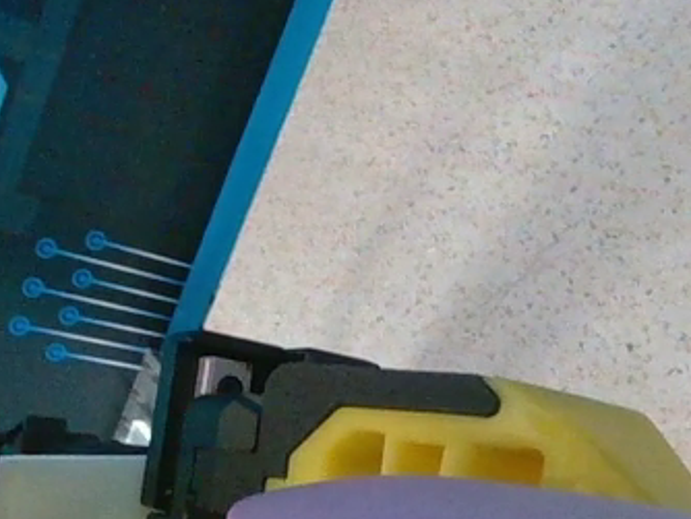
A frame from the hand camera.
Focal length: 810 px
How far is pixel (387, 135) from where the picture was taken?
23 in.

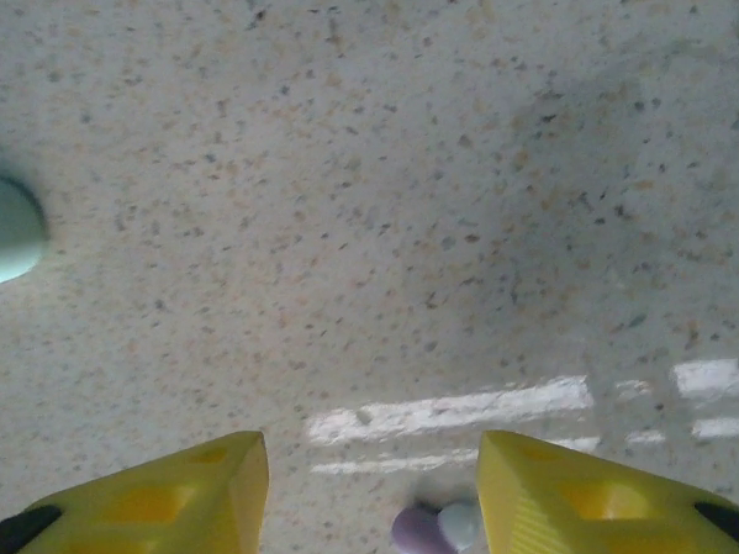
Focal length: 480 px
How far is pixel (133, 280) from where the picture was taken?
7 in.

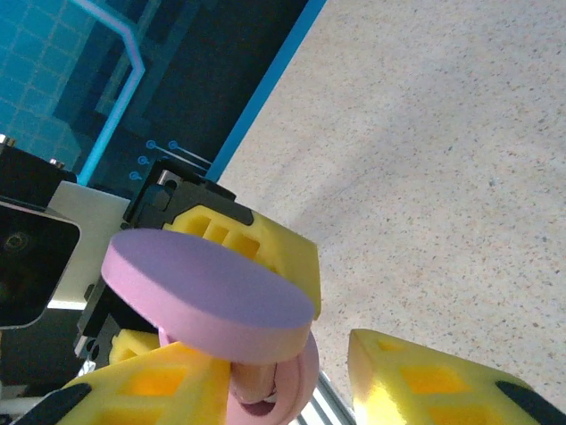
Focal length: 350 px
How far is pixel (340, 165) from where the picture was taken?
20 in.

